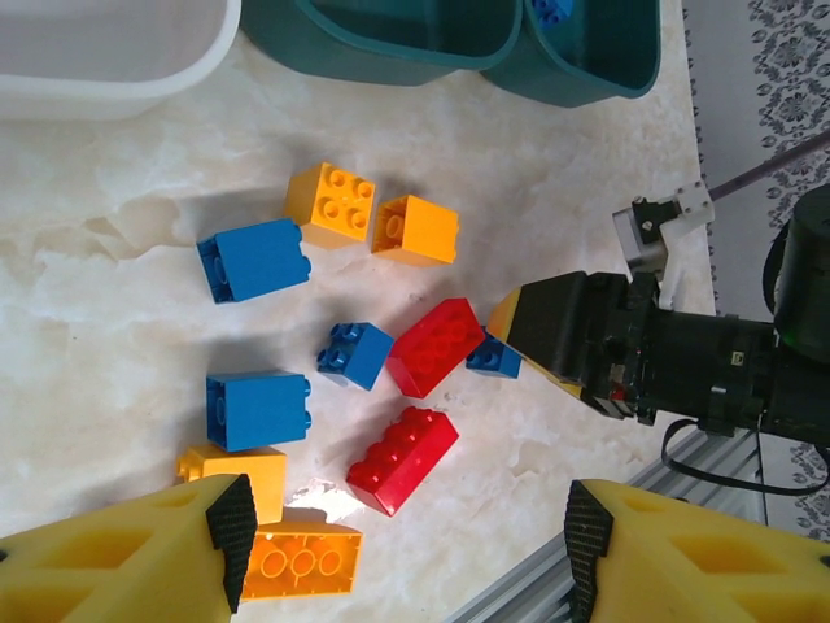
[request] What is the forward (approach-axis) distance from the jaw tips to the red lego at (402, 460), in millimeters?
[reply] approximately 150 mm
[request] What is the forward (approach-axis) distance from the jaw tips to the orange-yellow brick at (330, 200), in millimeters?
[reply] approximately 179 mm
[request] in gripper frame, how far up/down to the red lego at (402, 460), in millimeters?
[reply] down by 124 mm
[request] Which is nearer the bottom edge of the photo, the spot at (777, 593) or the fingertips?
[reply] the spot at (777, 593)
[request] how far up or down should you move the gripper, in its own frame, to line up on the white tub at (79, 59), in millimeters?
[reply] up by 76 mm
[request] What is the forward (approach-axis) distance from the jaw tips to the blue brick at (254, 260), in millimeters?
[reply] approximately 151 mm
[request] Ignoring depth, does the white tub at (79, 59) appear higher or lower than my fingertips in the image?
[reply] higher
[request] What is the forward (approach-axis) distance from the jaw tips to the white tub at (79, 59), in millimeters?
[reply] approximately 173 mm
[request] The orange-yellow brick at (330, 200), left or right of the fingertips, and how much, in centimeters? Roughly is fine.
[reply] left by 4 cm
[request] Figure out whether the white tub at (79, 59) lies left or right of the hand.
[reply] left
